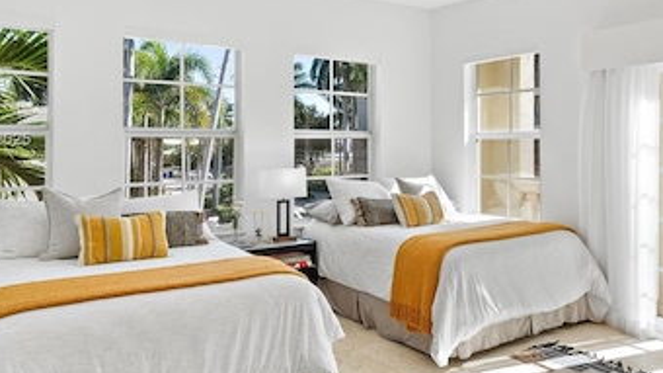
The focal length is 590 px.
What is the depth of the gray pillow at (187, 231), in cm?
367.0
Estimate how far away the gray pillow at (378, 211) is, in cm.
463.3
